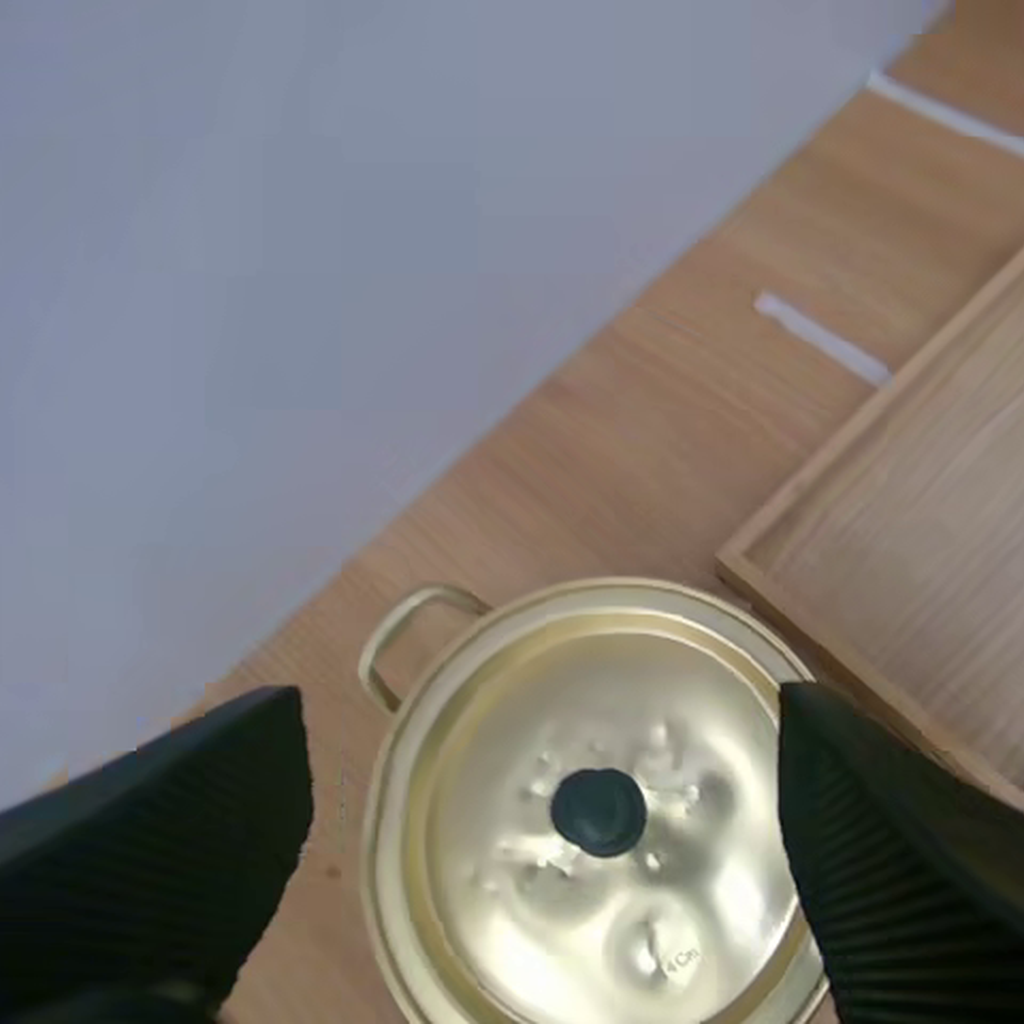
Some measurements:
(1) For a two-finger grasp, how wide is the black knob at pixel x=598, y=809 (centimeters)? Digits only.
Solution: 3.1
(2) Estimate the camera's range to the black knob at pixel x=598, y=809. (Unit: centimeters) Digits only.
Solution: 26.9
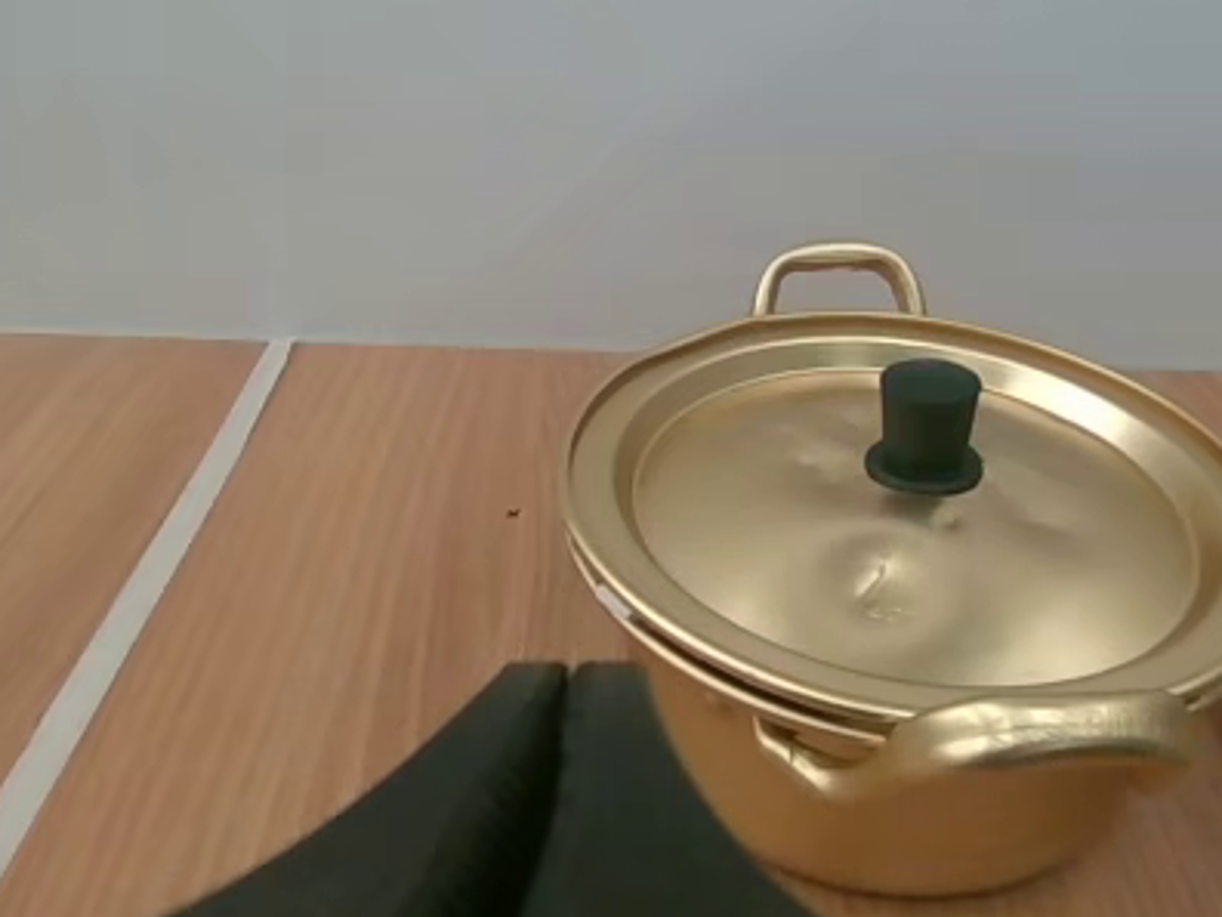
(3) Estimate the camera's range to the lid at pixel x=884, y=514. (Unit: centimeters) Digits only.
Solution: 27.3
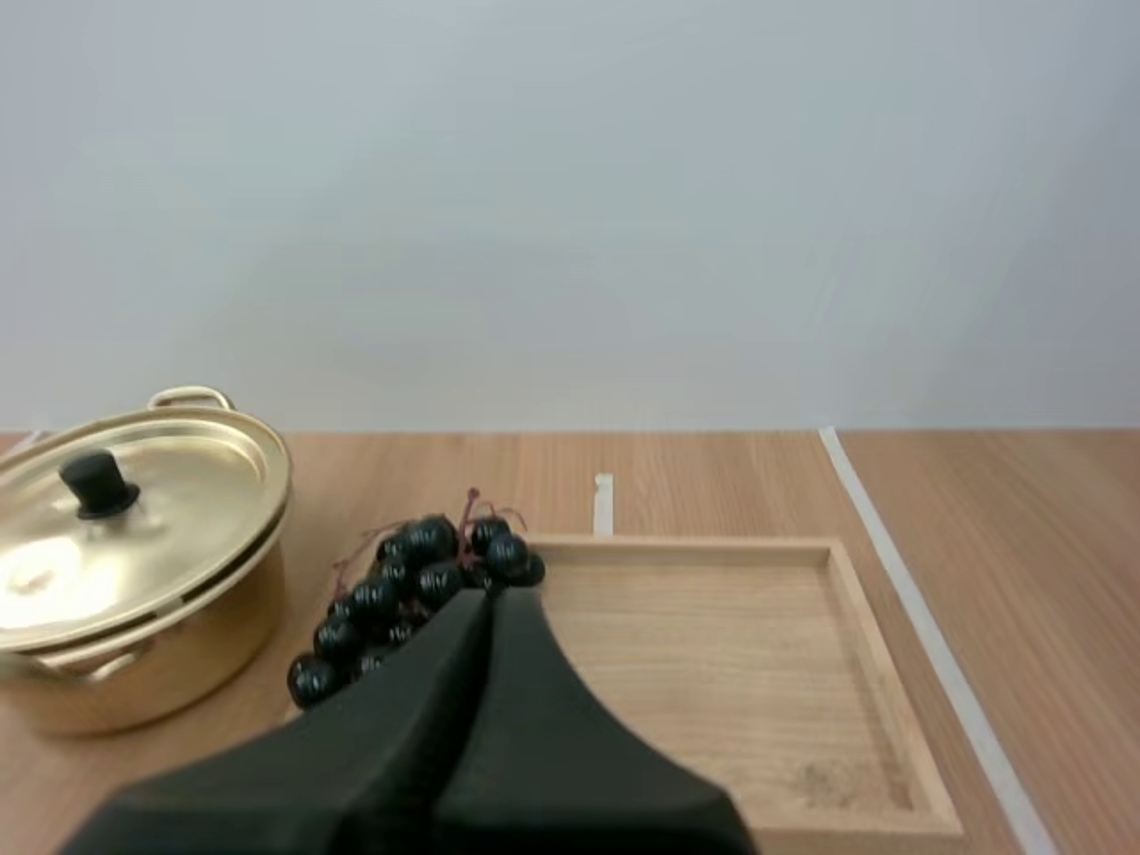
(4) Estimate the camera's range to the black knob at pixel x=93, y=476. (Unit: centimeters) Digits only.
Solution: 31.3
